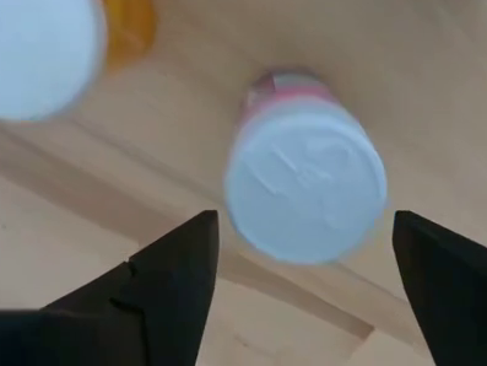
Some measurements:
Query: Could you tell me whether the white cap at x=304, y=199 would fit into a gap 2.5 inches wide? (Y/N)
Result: Y.
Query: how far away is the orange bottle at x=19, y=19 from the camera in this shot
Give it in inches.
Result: 3.5 inches.
